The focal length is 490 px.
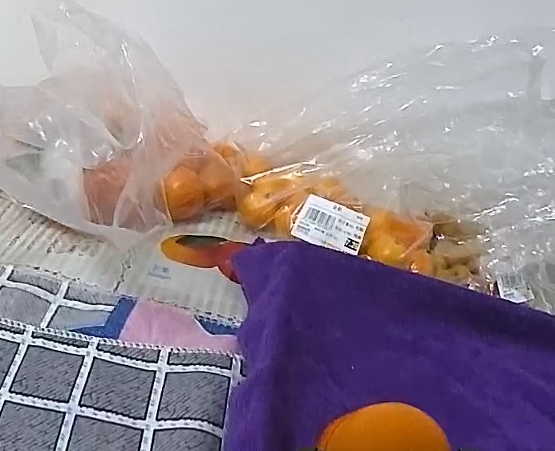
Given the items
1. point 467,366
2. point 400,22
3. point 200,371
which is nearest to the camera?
point 200,371

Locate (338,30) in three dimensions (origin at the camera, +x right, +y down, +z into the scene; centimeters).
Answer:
(4.4, -17.2, 41.0)

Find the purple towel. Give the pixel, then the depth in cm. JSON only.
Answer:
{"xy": [476, 373], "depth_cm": 30.8}

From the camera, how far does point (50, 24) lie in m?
0.250

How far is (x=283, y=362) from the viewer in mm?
248

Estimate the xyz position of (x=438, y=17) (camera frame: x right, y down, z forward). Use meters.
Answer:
(0.129, -0.190, 0.394)

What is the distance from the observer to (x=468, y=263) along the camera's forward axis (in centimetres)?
37.5

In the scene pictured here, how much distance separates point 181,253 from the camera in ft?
1.153

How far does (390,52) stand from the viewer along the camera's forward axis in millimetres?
414

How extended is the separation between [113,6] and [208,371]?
342mm

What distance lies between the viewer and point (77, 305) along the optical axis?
0.287m

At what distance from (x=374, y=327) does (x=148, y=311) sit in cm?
14.8

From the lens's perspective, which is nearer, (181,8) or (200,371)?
(200,371)

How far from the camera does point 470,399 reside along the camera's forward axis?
0.285 m

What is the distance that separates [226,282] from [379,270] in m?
0.106

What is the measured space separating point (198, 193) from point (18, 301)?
16.6 cm

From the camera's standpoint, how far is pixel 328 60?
42.2 cm

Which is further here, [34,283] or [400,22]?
[400,22]
